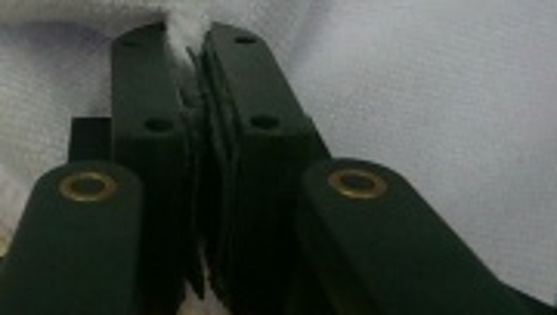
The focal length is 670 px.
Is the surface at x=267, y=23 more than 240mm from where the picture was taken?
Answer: No
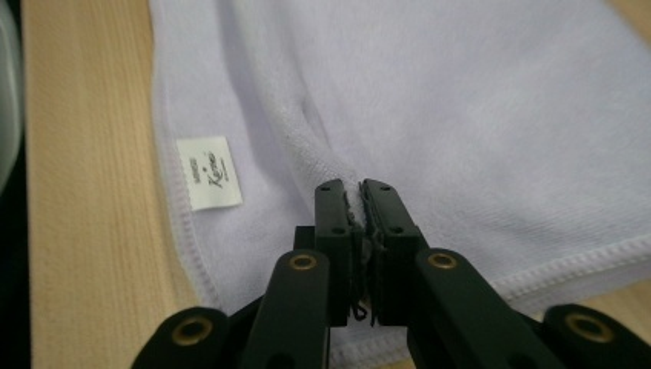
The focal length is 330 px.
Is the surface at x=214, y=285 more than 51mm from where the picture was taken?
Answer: Yes
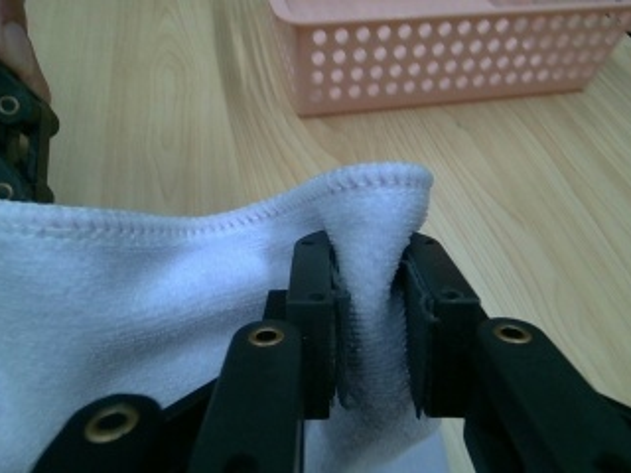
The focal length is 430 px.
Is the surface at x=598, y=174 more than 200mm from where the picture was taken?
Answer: Yes
